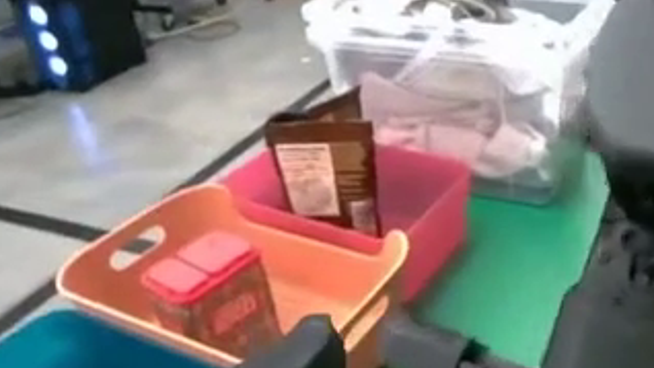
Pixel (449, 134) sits 0.65 m from the camera.
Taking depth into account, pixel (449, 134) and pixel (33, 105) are 3.50 m apart.
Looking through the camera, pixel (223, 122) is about 3.21 m away.
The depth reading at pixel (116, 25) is 4.02 m.
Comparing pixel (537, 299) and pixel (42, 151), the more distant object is pixel (42, 151).
